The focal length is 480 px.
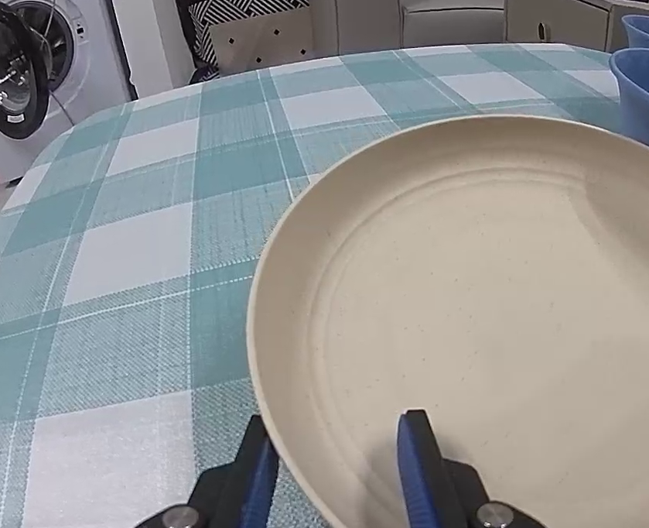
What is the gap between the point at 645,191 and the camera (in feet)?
0.562

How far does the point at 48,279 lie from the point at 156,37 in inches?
53.70

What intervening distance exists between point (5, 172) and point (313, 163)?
1659mm

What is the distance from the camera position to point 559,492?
0.116 metres

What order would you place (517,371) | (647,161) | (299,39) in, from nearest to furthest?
(517,371), (647,161), (299,39)

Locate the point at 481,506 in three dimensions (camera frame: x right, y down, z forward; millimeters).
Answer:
(28, 44, 74)

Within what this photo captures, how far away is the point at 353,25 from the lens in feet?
3.868

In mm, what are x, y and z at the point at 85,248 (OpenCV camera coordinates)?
(-149, -12, 269)

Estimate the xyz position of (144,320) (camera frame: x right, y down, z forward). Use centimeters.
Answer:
(-8.6, 2.6, 21.4)

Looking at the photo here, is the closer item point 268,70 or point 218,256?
point 218,256

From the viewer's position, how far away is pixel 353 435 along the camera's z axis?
0.129 meters

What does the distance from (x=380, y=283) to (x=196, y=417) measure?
0.279 feet

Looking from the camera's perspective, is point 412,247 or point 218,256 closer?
point 412,247

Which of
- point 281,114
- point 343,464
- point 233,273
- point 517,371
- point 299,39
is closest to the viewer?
point 343,464

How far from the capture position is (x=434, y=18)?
3.836ft

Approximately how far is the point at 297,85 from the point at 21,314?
0.321m

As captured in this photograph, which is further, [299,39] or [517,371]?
[299,39]

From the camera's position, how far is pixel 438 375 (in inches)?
5.70

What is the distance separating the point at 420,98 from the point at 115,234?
26.6 cm

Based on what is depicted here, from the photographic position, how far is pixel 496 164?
19.9 centimetres

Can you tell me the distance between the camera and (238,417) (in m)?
0.167

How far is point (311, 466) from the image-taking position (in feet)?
0.350

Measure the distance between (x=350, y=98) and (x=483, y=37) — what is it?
3.449ft
